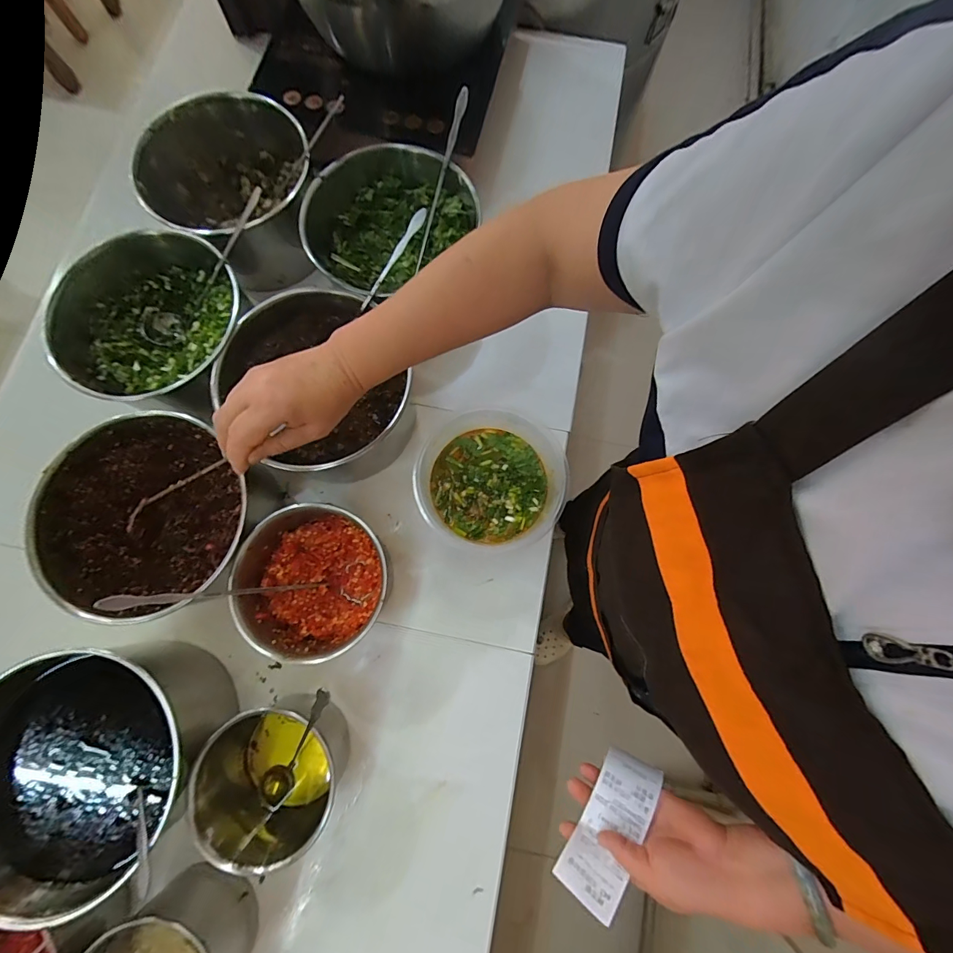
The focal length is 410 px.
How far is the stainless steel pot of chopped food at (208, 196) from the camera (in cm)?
56.1
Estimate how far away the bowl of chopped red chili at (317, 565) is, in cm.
47.3
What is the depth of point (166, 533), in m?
0.416
